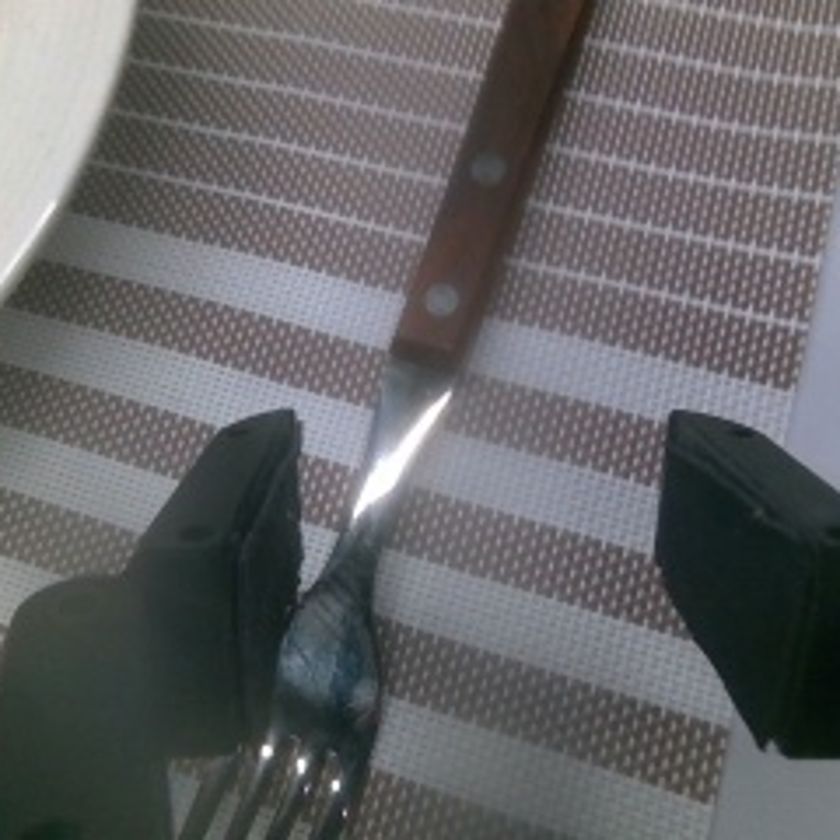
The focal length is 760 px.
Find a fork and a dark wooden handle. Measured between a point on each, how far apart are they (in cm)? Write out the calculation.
Fork: pixel (327, 684), depth ≈ 12.4 cm
Dark wooden handle: pixel (470, 232), depth ≈ 13.7 cm
Offset across the image ≈ 8.1 cm
Depth offset = 13.7 - 12.4 = 1.3 cm
Straight-line distance = sqrt(offset across the image^2 + depth offset^2) = sqrt(8.1^2 + 1.3^2) = 8.2 cm
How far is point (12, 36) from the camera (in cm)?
13.3
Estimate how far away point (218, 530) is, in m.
0.07
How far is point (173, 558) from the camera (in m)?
0.07
